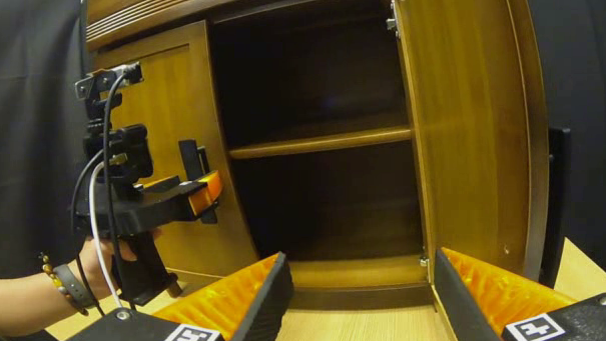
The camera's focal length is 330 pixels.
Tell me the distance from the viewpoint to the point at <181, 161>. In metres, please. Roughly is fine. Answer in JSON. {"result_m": 0.53}
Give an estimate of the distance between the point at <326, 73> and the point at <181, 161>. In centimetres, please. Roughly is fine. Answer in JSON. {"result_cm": 48}
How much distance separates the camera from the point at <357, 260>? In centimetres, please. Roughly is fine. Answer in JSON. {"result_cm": 64}
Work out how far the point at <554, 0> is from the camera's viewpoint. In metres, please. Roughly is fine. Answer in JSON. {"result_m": 0.62}
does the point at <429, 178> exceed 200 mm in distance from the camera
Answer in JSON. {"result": true}
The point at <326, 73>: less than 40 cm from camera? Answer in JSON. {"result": false}
